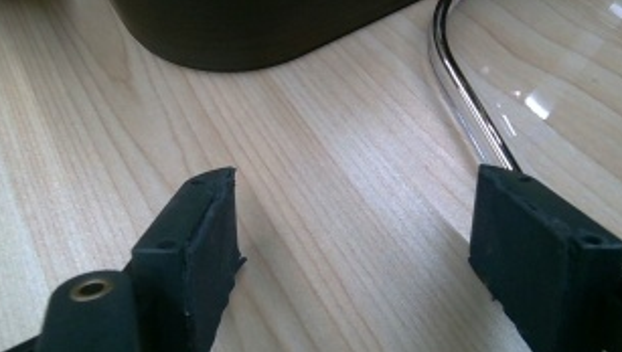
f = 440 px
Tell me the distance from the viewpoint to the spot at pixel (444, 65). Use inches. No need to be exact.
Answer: It's 5 inches away.
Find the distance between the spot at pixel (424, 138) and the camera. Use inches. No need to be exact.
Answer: About 5 inches from the camera.
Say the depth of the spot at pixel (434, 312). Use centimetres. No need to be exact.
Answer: Around 10 centimetres.
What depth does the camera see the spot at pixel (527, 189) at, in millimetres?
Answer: Close to 77 millimetres.
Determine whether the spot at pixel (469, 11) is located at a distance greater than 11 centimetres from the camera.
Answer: yes
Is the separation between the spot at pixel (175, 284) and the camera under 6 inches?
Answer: yes
